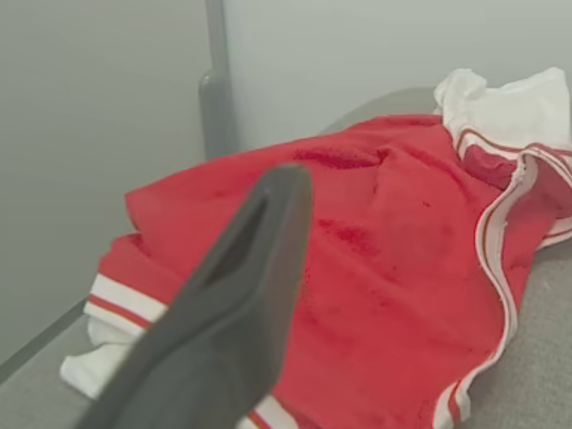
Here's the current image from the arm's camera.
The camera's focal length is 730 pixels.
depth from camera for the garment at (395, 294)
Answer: Around 0.308 m.
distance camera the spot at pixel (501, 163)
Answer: Somewhere near 0.356 m.
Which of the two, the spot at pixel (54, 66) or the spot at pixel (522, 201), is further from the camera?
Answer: It's the spot at pixel (54, 66).
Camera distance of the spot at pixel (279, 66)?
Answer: The spot at pixel (279, 66) sits about 0.907 m away.
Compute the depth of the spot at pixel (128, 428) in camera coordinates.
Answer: 0.074 m, roughly.
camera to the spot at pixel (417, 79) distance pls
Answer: Roughly 0.799 m from the viewpoint.
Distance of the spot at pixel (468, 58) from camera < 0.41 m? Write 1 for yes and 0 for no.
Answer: 0
